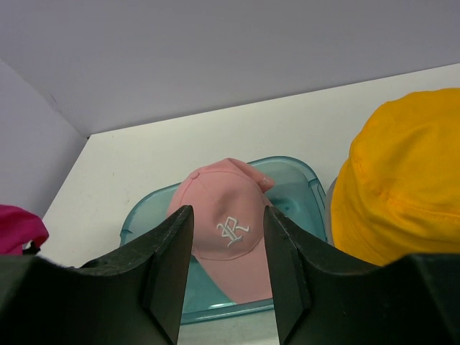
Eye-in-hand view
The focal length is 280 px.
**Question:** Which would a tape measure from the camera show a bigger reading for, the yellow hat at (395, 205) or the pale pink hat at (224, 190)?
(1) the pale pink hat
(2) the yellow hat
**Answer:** (1)

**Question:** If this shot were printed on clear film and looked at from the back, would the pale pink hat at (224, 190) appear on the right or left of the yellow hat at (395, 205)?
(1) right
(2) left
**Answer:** (1)

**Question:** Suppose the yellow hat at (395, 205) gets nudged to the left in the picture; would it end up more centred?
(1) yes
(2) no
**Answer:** (1)

